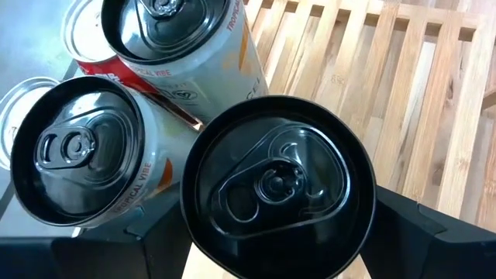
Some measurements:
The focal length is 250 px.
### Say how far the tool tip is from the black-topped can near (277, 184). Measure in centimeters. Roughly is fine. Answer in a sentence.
Right now, the black-topped can near (277, 184) is 3cm from the gripper tips.

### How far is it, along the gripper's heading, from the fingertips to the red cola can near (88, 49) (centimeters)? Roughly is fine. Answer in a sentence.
Only counting the approach direction, the red cola can near (88, 49) is forward of the fingertip plane by 5cm.

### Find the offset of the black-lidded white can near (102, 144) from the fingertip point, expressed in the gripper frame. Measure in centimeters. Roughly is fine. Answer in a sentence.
Using the gripper's own axes, the move from the fingertips to the black-lidded white can near (102, 144) is 6cm to the left, 3cm up and 2cm back.

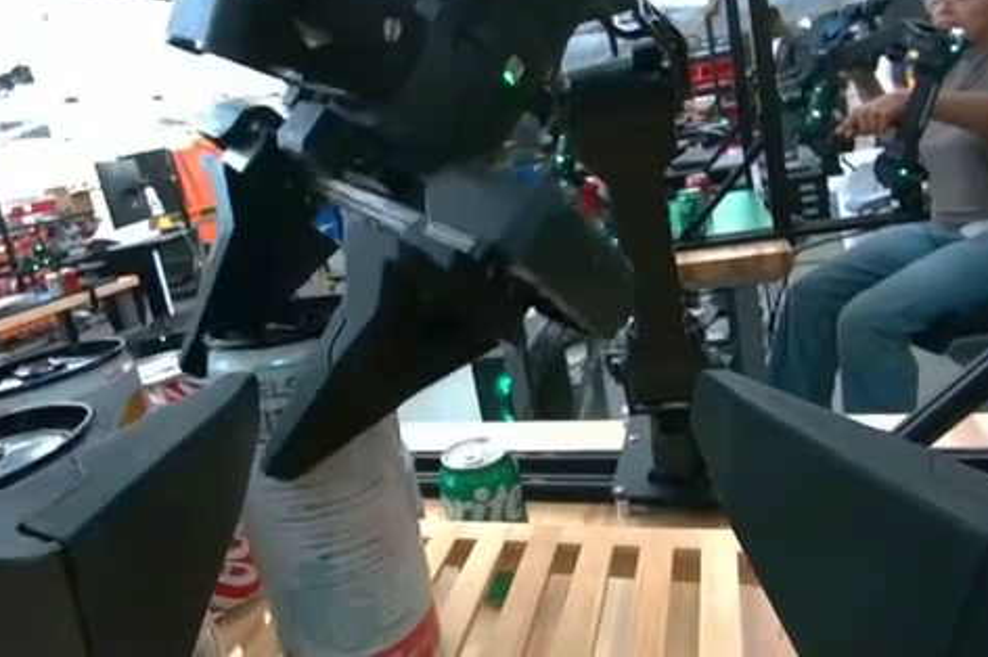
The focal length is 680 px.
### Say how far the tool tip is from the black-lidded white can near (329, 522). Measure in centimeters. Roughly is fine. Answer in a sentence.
Right now, the black-lidded white can near (329, 522) is 11cm from the gripper tips.

